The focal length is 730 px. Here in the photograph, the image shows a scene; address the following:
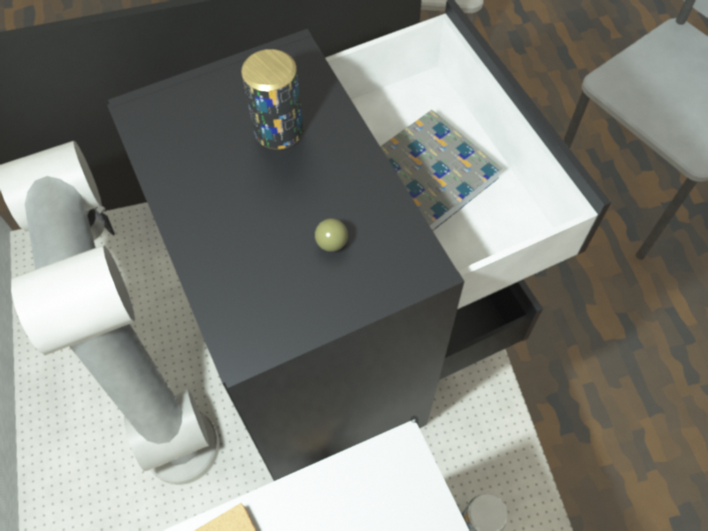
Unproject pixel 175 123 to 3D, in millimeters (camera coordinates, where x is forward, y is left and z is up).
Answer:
(999, 243, 194)

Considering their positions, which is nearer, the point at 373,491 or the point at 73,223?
the point at 373,491

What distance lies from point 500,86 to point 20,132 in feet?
3.579

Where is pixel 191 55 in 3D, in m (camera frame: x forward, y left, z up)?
(1.542, 0.342, 0.443)

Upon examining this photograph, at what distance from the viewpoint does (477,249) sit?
1.068m

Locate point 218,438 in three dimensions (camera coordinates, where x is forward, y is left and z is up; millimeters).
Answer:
(1403, 260, -332)

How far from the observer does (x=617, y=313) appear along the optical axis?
7.267ft

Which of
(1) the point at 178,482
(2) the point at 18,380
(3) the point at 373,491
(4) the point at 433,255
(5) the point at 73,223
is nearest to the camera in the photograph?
(3) the point at 373,491

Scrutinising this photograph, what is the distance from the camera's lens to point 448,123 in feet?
3.753

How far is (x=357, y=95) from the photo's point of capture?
3.948 ft

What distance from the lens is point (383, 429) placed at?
1.298m

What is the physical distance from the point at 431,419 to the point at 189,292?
2.315 feet

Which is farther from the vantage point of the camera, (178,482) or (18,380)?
(18,380)

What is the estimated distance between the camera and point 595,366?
7.009ft

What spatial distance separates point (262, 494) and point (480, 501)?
0.508m

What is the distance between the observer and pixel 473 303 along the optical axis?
1359 mm

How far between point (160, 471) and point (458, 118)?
0.832 metres

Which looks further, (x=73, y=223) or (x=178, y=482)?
(x=178, y=482)

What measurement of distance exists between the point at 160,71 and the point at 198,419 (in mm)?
747

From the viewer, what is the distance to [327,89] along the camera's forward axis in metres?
1.023

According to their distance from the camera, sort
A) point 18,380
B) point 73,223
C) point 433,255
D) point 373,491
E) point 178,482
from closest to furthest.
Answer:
point 373,491 → point 433,255 → point 73,223 → point 178,482 → point 18,380

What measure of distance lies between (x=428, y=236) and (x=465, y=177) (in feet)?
0.732

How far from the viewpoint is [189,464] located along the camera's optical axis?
4.463 ft
